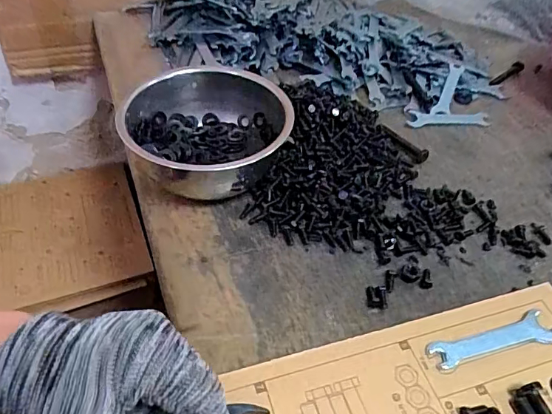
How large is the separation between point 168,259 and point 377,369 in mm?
205

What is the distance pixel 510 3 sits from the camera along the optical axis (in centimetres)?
81.2

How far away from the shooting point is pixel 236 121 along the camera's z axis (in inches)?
21.62

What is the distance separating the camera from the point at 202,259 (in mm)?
421

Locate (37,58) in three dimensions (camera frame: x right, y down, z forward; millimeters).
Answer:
(-390, -242, 746)

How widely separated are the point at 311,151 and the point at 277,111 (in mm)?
62

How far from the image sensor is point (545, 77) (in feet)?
2.42

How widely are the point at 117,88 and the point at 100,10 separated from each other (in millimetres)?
134

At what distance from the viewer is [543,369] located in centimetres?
35.6

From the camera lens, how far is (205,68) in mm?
532

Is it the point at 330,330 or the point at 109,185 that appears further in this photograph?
the point at 109,185

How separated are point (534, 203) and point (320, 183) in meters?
0.25

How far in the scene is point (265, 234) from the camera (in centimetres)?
44.9

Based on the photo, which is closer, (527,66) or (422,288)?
(422,288)

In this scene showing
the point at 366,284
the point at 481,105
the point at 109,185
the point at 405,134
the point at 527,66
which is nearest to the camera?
the point at 366,284

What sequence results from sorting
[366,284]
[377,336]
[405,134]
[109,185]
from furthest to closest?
[109,185] → [405,134] → [366,284] → [377,336]

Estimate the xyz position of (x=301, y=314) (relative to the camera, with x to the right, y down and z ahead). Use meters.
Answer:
(0.022, 0.092, 0.391)

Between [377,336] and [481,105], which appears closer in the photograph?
[377,336]

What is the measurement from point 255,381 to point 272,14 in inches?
21.78

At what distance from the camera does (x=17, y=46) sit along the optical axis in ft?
2.41

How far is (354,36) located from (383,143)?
0.23 metres

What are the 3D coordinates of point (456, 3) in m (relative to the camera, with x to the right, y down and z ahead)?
(0.326, -0.369, 0.852)

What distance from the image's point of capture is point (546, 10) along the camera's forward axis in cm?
78.6
